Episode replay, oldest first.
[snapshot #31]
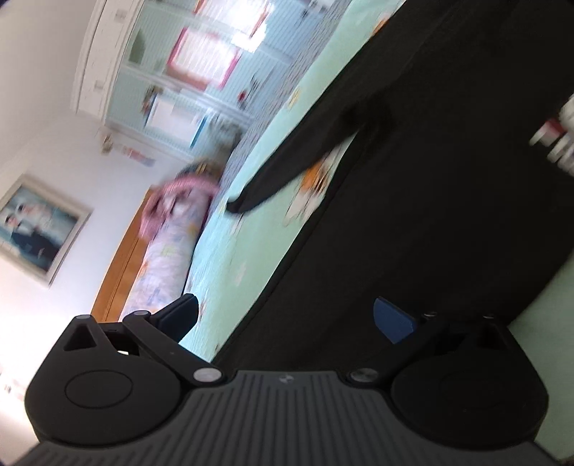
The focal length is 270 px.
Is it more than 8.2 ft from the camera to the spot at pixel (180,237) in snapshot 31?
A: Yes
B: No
B
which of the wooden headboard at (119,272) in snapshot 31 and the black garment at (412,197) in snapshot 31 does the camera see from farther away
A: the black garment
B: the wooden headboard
B
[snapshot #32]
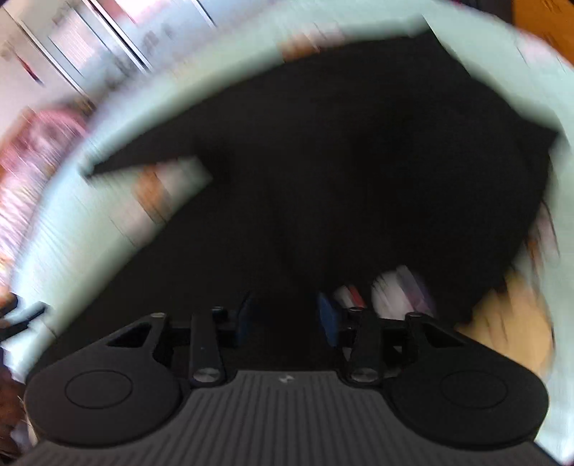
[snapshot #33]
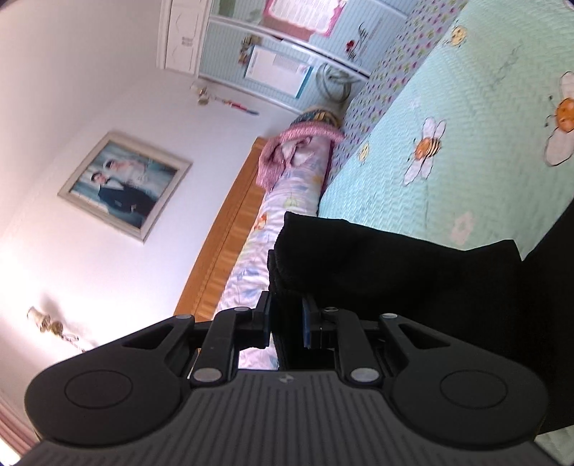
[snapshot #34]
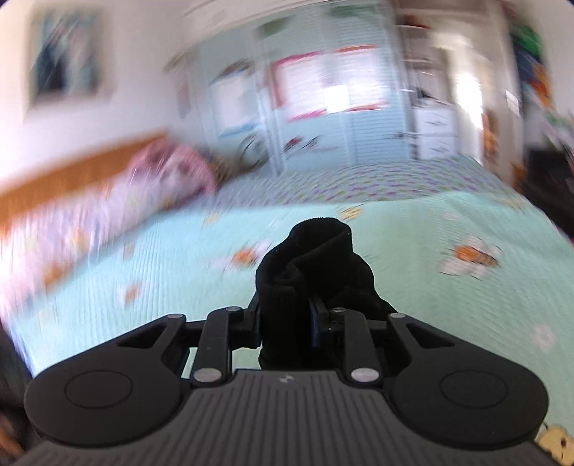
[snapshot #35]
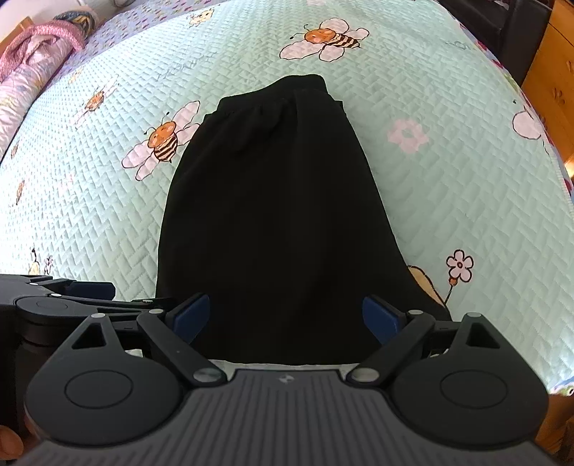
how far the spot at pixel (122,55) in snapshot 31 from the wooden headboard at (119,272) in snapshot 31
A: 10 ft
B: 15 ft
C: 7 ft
C
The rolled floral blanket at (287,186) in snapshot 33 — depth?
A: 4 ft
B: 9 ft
A
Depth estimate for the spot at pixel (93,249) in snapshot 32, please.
1 ft
